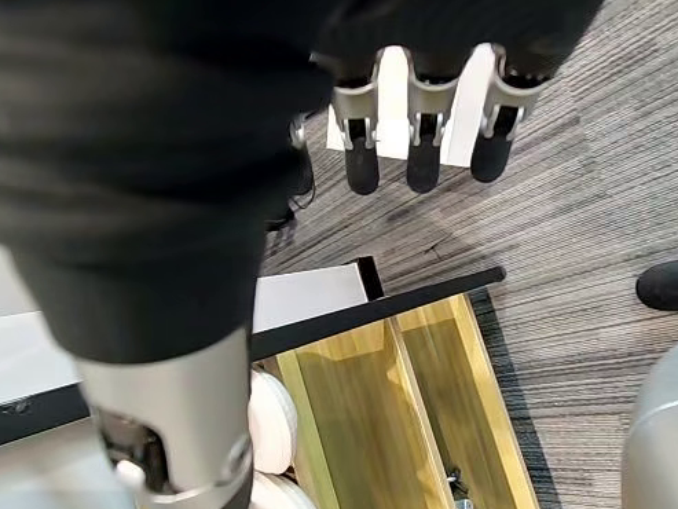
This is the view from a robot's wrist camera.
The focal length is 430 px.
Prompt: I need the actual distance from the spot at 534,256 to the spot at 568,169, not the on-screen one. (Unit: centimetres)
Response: 13.6 cm

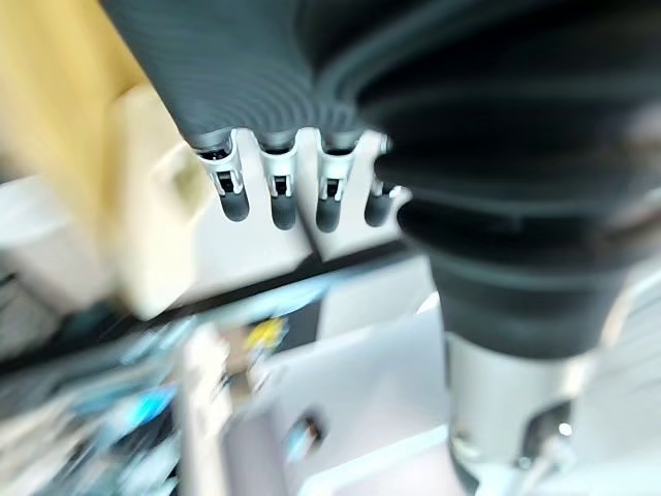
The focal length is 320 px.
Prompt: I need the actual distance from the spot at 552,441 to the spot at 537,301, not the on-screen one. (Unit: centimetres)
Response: 10.4 cm

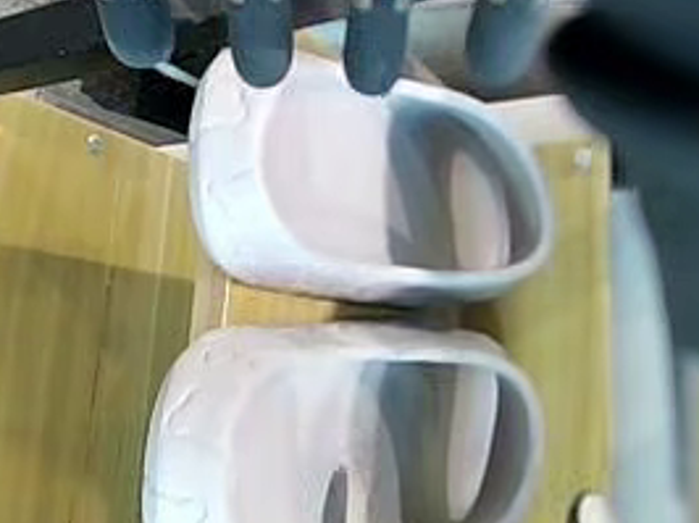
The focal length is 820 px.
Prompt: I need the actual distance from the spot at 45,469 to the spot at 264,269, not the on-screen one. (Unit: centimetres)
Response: 23.3 cm

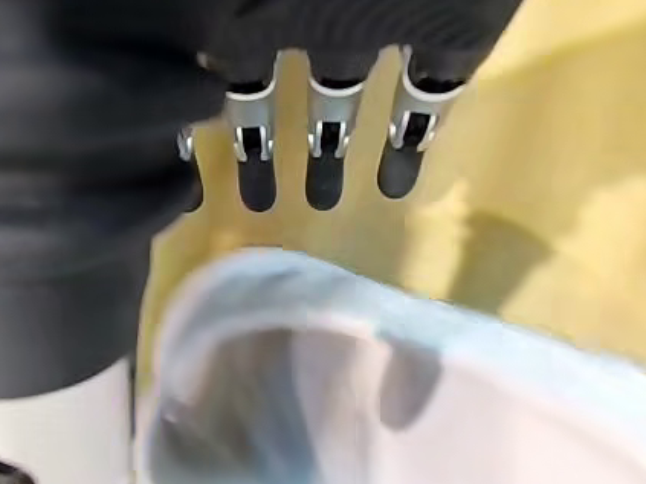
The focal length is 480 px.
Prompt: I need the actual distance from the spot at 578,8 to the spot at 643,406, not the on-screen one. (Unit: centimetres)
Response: 12.6 cm

